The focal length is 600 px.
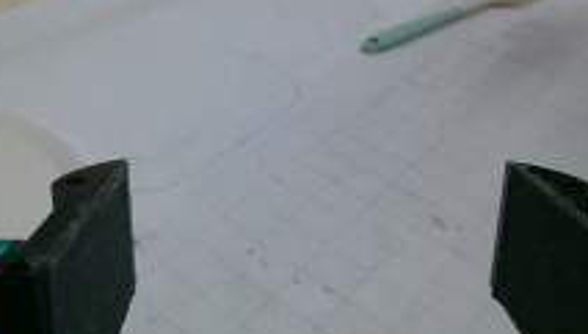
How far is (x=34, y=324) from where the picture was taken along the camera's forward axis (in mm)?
68

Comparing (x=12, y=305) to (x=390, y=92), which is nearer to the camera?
(x=12, y=305)

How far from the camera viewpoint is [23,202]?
26.4cm

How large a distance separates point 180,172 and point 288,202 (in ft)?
0.191

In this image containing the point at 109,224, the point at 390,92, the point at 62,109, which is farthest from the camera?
the point at 390,92

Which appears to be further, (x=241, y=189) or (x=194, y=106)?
(x=194, y=106)

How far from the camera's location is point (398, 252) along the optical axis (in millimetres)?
278

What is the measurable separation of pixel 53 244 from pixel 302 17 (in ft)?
1.317

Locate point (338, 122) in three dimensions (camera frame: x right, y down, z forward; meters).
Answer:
(0.025, -0.026, 0.353)

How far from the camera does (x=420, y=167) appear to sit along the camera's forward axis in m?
0.329

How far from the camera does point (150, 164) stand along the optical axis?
309 mm

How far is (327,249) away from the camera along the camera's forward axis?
0.905 feet

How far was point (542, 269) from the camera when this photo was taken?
3.66 inches

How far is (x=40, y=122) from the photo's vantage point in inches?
12.83

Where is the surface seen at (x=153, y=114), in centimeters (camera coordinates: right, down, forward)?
(-8.2, -3.0, 34.2)

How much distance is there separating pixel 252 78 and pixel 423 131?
11.1 cm

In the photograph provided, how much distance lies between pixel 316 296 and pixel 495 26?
309 millimetres

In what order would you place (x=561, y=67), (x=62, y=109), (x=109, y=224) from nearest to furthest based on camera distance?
(x=109, y=224), (x=62, y=109), (x=561, y=67)

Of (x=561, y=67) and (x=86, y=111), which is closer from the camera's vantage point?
(x=86, y=111)

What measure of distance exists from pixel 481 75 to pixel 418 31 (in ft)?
0.199

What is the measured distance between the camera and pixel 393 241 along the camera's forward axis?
284 mm

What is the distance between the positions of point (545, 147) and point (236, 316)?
0.213m

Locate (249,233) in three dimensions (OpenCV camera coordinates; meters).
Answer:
(-0.021, 0.031, 0.279)
